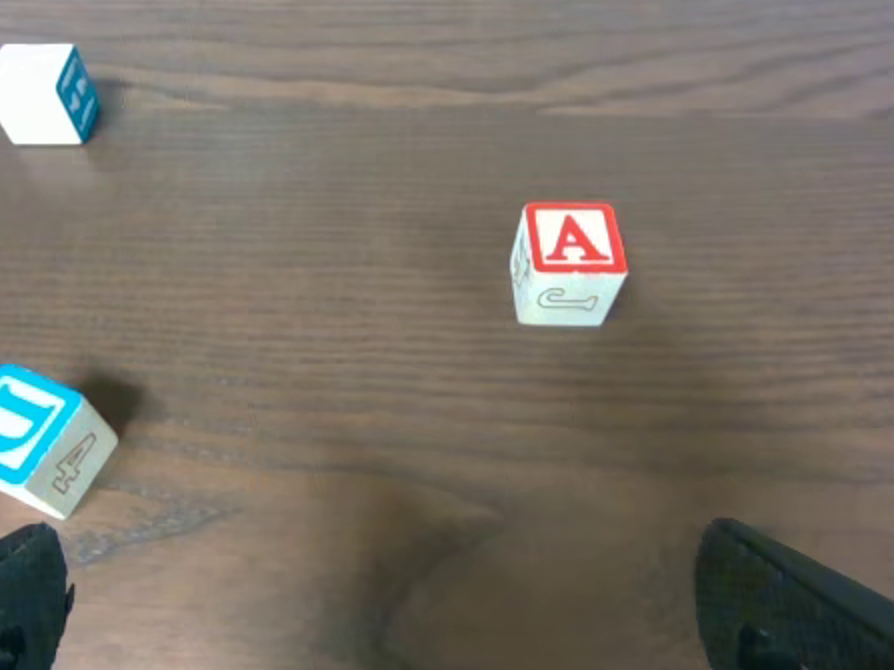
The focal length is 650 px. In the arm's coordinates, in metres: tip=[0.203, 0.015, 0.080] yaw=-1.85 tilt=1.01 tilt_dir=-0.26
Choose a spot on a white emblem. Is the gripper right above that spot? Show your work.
White emblem: pixel (17, 439)
Where the gripper would land: (379, 659)
Offset right in the picture: about -0.096 m
Offset up in the picture: about 0.048 m
Picture right, in the arm's axes = (cos(yaw), sin(yaw)) = (cos(-1.85), sin(-1.85)) = (-0.276, -0.961)
Picture up, in the arm's axes = (-sin(yaw), cos(yaw)) = (0.961, -0.276)
Move = offset right * picture right + offset up * picture up = -0.096 * (-0.276, -0.961) + 0.048 * (0.961, -0.276) = (0.073, 0.079) m
Goal = tip + move = (0.203, 0.015) + (0.073, 0.079) = (0.276, 0.094) m
Distance to move = sqrt(0.073^2 + 0.079^2) = 0.108 m
Lined up (within 0.02 m)? 0.108 >= 0.02, so no
